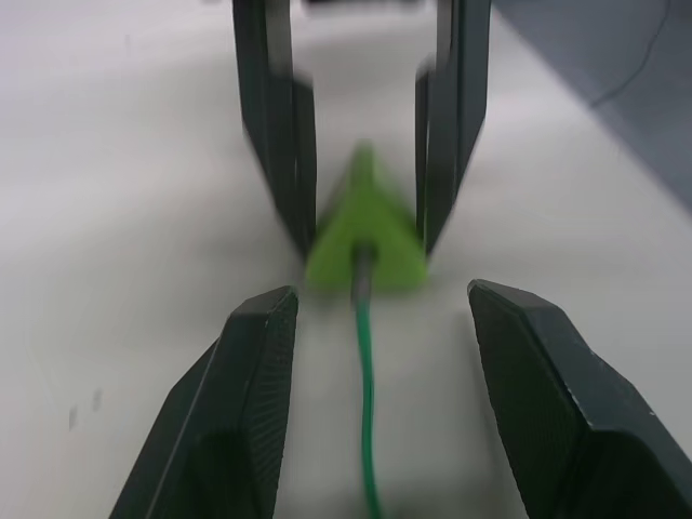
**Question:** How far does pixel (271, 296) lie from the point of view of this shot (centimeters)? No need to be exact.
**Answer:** about 9 cm

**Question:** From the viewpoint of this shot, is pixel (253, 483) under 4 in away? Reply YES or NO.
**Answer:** YES

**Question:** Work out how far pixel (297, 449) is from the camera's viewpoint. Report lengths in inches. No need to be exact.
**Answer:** about 4 in

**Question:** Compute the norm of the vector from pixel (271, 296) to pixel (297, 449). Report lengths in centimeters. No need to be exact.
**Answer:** about 3 cm

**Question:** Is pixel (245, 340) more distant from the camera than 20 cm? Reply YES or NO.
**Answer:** NO

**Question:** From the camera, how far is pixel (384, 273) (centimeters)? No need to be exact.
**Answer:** about 11 cm

